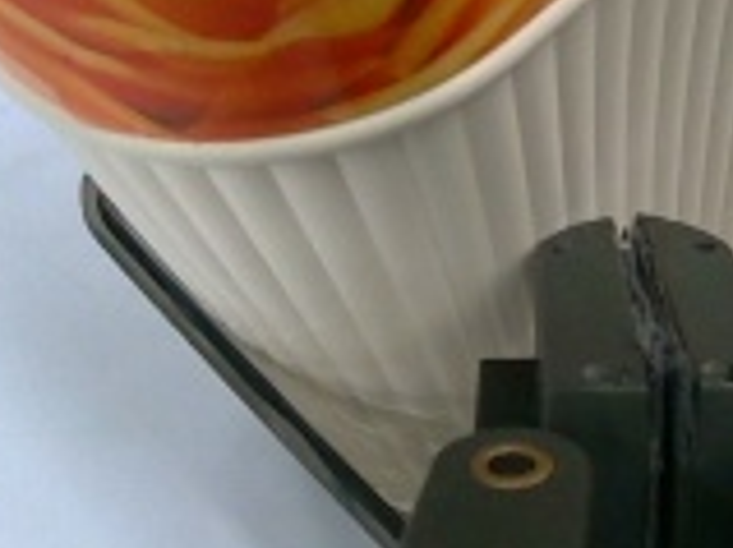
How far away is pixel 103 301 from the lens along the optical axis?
0.209m

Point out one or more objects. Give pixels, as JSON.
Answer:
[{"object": "rose-printed bottle", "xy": [486, 39]}]

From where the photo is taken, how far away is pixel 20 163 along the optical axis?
22.7 centimetres

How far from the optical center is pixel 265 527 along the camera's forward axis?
182 millimetres

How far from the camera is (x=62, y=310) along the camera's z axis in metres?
0.210

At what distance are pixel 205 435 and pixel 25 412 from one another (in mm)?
35

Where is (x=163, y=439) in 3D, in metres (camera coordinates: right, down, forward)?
(-0.036, 0.030, 0.193)

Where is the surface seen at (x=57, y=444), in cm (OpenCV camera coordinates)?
(-5.5, 3.1, 19.7)

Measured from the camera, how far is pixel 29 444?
199 mm

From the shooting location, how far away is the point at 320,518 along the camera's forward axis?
18.1cm

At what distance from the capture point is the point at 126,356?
0.664 ft

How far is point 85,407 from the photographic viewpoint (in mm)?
199
